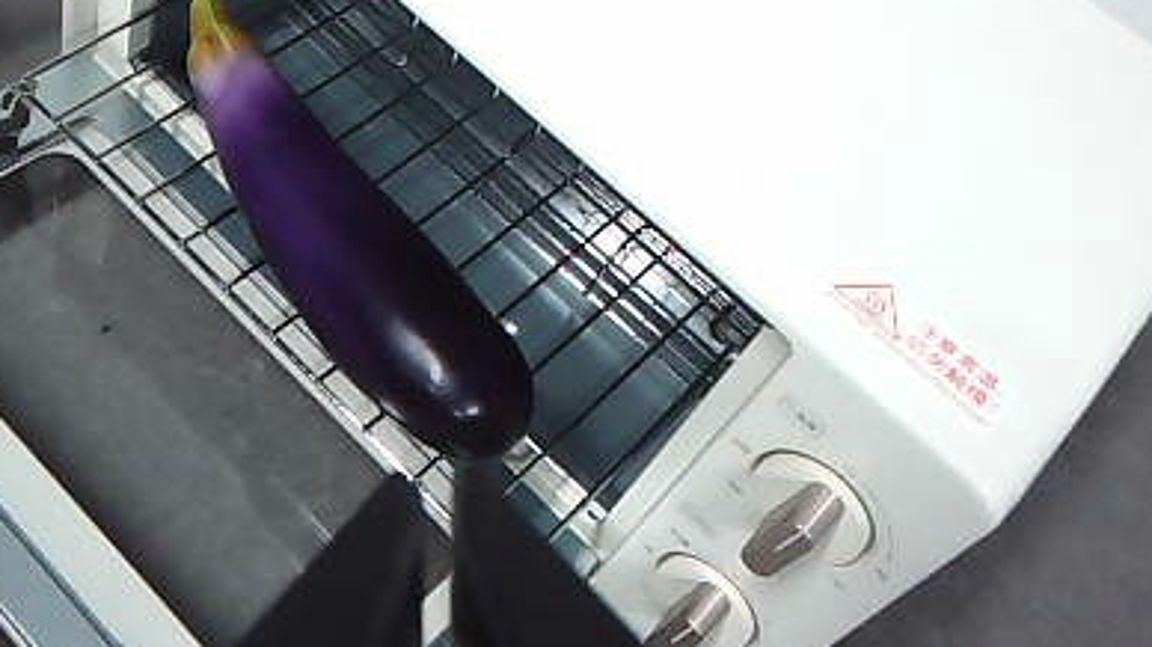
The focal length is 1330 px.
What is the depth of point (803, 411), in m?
0.356
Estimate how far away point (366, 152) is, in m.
0.569
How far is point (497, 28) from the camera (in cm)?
38.2
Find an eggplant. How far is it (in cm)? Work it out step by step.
Location: (378, 295)
Endpoints: (282, 281), (384, 194)
Span in pixels = sqrt((384 - 282)^2 + (281 - 194)^2) = 134 px
Actual span: about 4.3 cm
Depth = focal length * actual span / span in pixels = 1330 * 4.3 / 134 = 42.7 cm
